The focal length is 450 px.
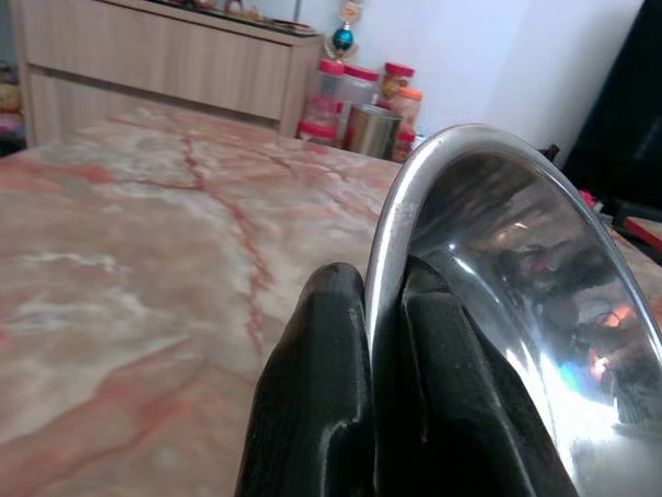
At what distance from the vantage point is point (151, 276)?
34.7 centimetres

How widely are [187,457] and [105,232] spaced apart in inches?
9.55

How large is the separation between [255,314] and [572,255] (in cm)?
22.5

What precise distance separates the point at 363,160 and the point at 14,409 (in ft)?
2.15

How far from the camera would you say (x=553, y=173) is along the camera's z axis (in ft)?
0.51

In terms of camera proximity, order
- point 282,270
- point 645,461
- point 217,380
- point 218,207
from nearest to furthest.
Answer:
point 645,461 → point 217,380 → point 282,270 → point 218,207

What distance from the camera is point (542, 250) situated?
0.17 metres

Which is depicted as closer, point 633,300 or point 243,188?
point 633,300

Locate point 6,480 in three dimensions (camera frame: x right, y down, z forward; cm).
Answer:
(-14.1, 10.1, 19.4)

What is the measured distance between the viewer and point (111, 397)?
242mm

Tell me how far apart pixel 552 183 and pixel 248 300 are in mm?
246

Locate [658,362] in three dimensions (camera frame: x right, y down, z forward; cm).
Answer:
(12.9, 4.5, 17.2)

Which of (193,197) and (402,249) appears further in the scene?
(193,197)

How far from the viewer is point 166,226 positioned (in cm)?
42.4

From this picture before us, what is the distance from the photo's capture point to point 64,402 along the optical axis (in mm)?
233

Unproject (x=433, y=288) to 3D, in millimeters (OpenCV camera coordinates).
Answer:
(19, 7, 81)

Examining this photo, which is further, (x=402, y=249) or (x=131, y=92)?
(x=131, y=92)

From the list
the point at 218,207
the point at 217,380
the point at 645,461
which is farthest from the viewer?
the point at 218,207

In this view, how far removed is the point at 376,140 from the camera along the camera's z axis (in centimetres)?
118.1

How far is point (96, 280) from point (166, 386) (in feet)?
0.40

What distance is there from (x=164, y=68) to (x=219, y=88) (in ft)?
0.38

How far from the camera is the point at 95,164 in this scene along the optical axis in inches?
20.31

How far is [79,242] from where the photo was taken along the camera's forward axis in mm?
367
